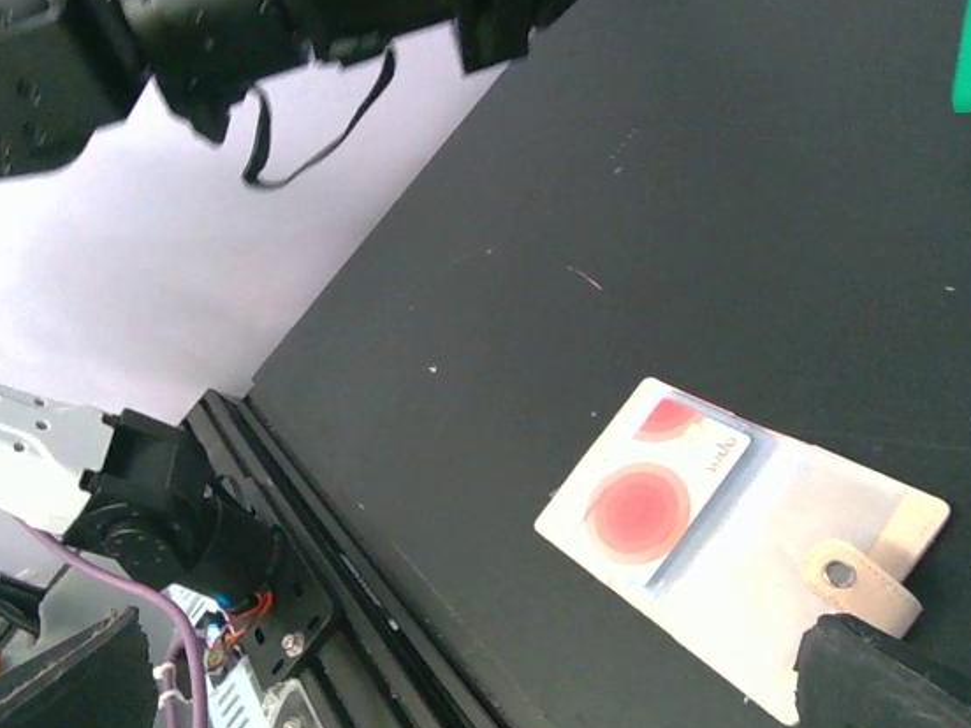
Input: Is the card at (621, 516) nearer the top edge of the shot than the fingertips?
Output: Yes.
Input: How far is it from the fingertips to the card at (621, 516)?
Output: 255 millimeters.
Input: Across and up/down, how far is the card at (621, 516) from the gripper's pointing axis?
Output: 75 millimeters right / 121 millimeters down.
